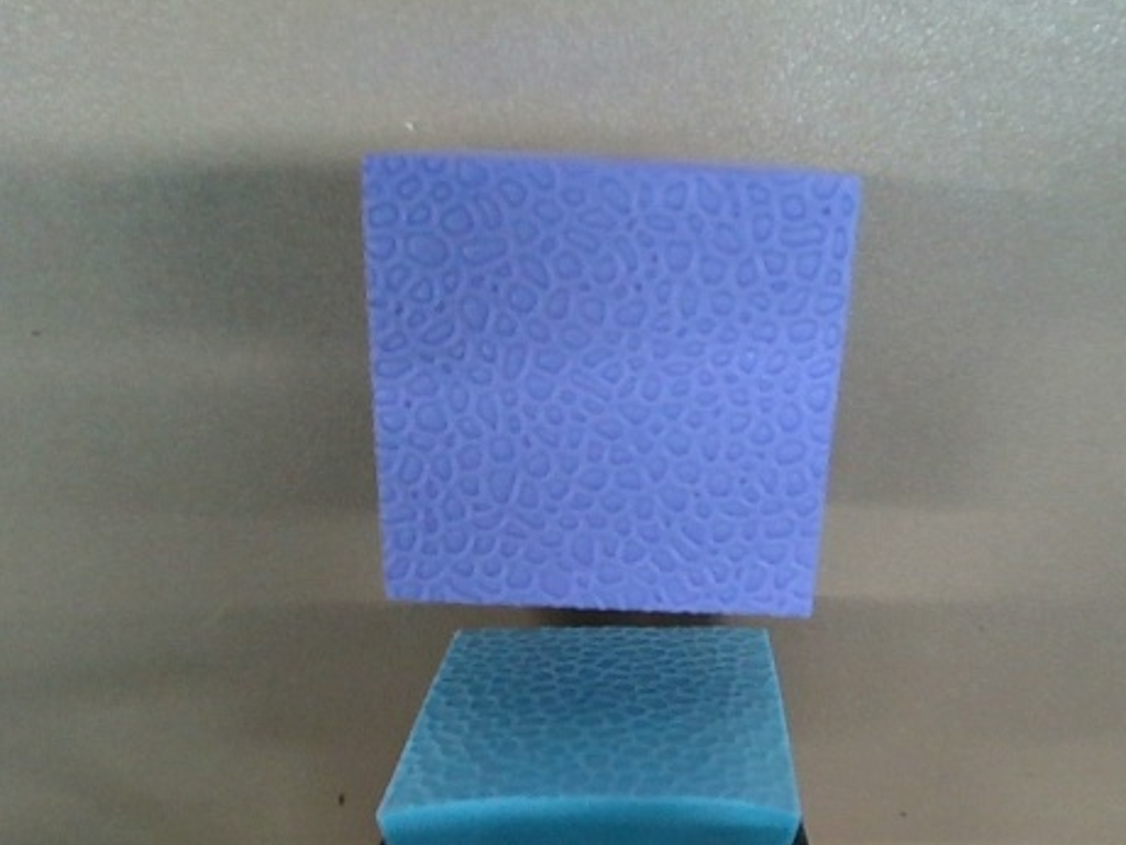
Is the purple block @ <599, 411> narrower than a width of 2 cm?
No.
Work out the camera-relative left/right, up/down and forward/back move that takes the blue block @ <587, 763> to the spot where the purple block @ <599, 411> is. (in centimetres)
Right 0.3 cm, up 5.0 cm and back 2.1 cm.
